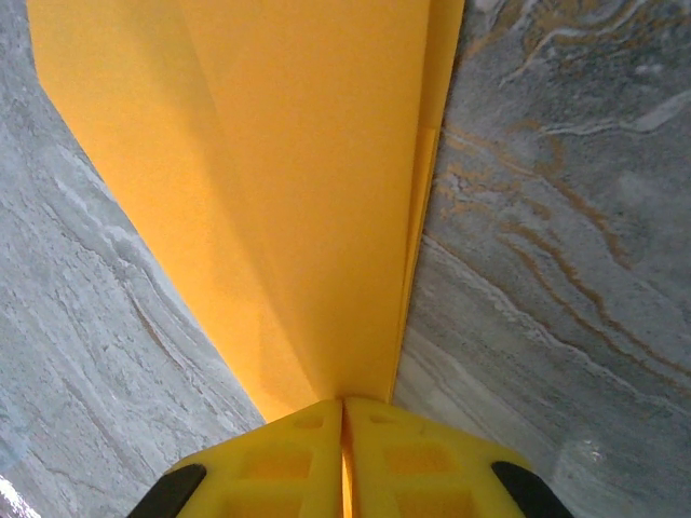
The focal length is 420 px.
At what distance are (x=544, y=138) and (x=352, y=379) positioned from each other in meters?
0.056

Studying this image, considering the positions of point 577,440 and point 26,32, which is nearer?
point 577,440

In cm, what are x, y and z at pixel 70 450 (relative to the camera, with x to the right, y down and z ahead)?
(-10.6, 7.4, 16.1)

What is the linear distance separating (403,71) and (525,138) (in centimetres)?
2.1

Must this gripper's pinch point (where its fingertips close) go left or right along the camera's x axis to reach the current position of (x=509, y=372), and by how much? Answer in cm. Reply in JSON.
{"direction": "right", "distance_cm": 2.8}

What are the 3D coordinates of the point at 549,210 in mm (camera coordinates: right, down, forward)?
(31, -7, 64)

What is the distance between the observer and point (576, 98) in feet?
0.190

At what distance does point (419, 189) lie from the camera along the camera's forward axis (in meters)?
0.069

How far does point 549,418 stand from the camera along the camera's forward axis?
73 millimetres

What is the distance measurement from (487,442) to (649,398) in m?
0.026

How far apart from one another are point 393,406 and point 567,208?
52mm

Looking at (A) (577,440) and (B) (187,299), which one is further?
(B) (187,299)

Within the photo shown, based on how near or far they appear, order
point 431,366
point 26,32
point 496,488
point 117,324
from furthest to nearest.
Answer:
point 117,324, point 26,32, point 431,366, point 496,488

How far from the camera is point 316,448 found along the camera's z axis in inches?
2.73

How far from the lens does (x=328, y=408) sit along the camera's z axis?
84 mm

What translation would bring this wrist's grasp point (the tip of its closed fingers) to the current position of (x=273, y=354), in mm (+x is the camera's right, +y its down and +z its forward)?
(-17, -14, 0)

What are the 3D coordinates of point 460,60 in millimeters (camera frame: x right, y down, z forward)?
(17, -30, 63)

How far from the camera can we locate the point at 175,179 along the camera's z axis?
9.1cm

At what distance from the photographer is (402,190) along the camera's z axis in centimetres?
6.9

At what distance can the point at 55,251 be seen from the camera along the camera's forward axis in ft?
0.408

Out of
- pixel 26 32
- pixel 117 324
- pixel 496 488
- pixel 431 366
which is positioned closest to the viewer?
pixel 496 488

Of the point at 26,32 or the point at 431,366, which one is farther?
the point at 26,32

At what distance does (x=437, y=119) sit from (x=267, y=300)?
5.0 centimetres

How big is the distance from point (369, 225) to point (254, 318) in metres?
0.037

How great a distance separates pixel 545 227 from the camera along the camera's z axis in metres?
0.064

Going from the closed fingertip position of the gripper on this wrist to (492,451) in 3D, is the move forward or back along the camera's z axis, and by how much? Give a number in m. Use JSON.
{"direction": "back", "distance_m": 0.027}

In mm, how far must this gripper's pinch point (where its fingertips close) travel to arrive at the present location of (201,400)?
47
